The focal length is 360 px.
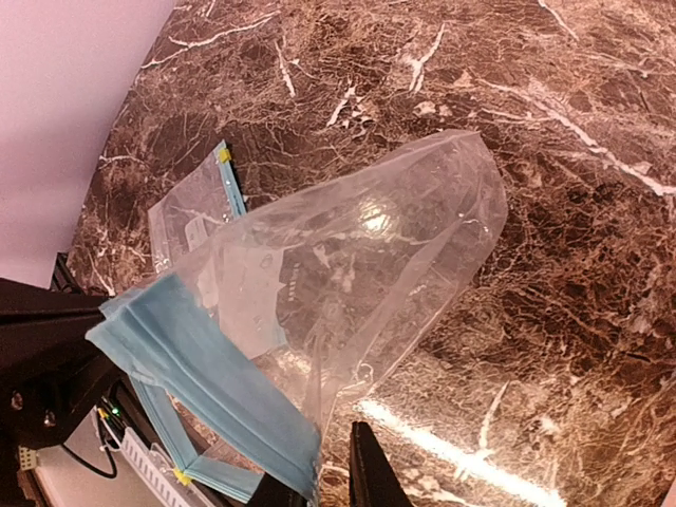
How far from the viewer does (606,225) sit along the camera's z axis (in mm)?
171

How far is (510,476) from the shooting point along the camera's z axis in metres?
0.174

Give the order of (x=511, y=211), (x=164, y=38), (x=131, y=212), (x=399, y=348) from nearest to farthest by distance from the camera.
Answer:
(x=511, y=211) < (x=399, y=348) < (x=131, y=212) < (x=164, y=38)

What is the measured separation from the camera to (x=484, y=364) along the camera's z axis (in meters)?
0.197

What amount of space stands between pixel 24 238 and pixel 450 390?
0.652 meters

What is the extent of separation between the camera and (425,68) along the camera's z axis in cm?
24.4

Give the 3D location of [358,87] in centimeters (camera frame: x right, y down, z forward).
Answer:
(2.4, -13.4, 26.9)

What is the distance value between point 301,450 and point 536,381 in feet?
0.553

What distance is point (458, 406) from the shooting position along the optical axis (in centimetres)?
19.9

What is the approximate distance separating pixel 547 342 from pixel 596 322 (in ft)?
0.106

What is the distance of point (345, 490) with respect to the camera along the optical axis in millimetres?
61

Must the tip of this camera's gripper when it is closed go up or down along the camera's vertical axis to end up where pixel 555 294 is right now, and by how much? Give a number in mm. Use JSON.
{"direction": "up", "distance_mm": 29}

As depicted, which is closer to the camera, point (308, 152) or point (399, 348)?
point (399, 348)

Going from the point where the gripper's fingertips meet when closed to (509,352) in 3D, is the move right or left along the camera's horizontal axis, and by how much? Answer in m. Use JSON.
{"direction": "right", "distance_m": 0.107}

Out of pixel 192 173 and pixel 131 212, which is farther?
pixel 131 212

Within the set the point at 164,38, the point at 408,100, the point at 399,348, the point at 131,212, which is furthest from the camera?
the point at 164,38

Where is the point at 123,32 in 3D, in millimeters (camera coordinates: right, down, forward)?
(-336, -364, 450)

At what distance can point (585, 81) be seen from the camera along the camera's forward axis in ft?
0.602

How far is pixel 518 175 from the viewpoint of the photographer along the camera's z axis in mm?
202

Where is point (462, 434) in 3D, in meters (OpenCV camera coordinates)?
(0.083, 0.112, 0.195)

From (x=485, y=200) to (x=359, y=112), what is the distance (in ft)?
0.392

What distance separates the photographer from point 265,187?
299 millimetres

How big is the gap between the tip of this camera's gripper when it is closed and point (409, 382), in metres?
0.137

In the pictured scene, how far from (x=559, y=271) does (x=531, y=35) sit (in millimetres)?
174

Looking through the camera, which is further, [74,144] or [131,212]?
[74,144]

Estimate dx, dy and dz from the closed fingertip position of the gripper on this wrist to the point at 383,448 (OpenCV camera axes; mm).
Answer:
(37, 78, 123)

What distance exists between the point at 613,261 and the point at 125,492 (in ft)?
1.835
